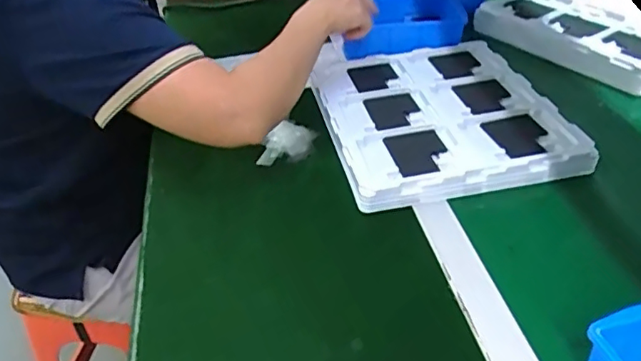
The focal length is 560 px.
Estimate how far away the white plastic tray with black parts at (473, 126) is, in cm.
76.8
